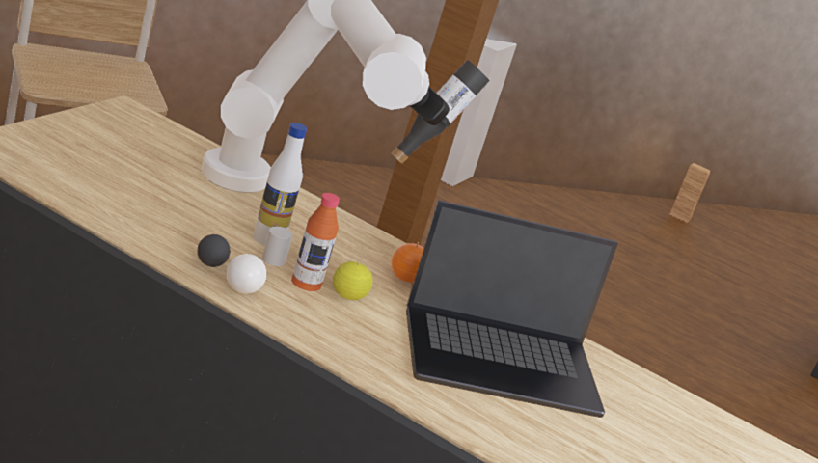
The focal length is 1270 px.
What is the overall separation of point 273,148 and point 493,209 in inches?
36.19

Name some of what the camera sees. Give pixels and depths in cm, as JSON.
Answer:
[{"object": "cylinder", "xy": [277, 246], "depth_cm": 224.4}]

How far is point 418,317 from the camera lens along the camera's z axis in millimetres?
2217

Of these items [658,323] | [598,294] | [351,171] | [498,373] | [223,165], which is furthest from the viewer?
[351,171]

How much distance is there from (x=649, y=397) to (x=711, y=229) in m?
3.56

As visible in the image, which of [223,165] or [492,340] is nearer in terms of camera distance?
[492,340]

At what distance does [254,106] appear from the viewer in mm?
2411

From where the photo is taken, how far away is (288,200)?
7.490ft

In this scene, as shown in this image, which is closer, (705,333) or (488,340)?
(488,340)

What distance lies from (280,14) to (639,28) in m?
1.55

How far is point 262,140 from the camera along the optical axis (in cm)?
248.7

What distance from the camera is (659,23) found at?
532.3 centimetres

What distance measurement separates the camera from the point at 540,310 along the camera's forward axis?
89.41 inches

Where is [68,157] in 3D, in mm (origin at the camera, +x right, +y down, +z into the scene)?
(-644, -140, 2410)

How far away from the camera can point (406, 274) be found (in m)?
2.31

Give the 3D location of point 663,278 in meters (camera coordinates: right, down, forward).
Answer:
(1.004, 0.185, 5.024)

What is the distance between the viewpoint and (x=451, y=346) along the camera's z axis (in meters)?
2.16

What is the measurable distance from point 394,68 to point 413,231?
1944 millimetres
